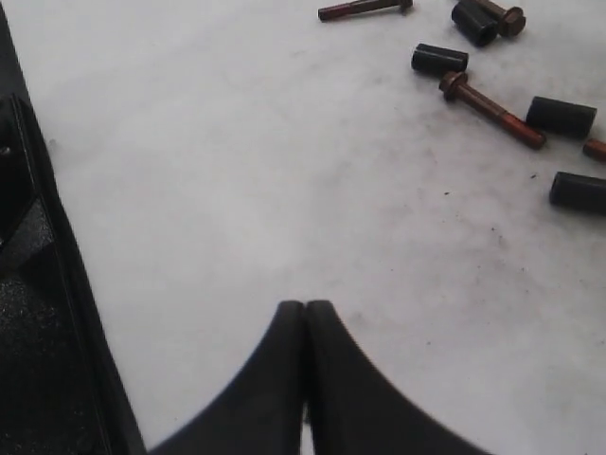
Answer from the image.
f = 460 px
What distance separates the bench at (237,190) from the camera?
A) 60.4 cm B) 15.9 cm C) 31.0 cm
C
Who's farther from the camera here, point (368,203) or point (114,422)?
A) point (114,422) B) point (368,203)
B
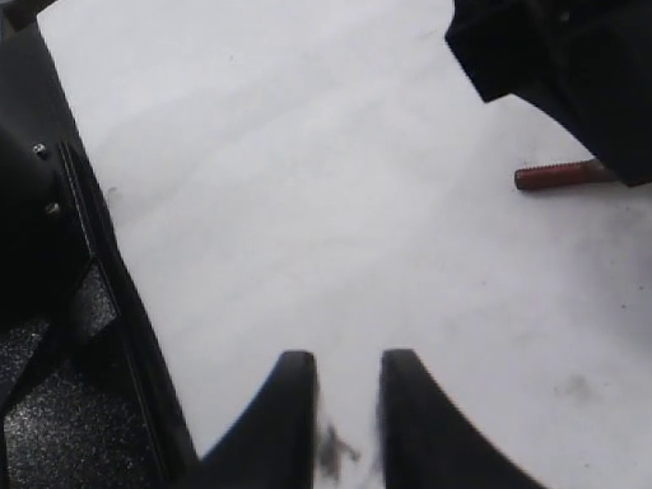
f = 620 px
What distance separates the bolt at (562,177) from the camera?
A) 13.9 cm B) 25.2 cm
B
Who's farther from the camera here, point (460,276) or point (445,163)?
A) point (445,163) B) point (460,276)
A
